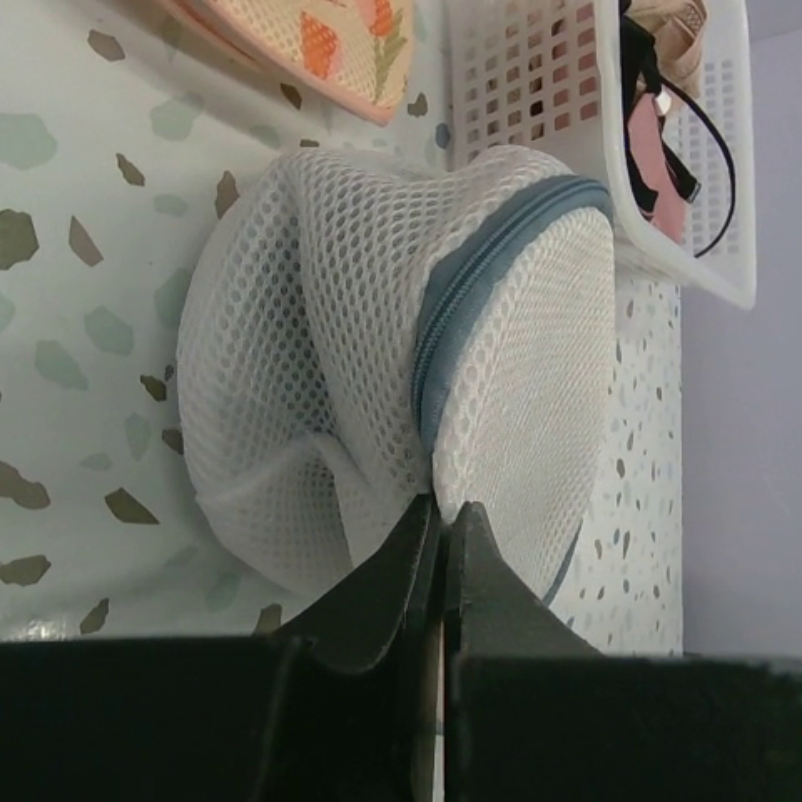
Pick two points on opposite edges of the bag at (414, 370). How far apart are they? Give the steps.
Physical size: about 13.5 cm
Edges: (177, 370), (610, 370)
Size in pixels = 610 - 177 = 433 px
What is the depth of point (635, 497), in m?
0.591
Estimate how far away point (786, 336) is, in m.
0.733
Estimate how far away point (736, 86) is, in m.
0.541
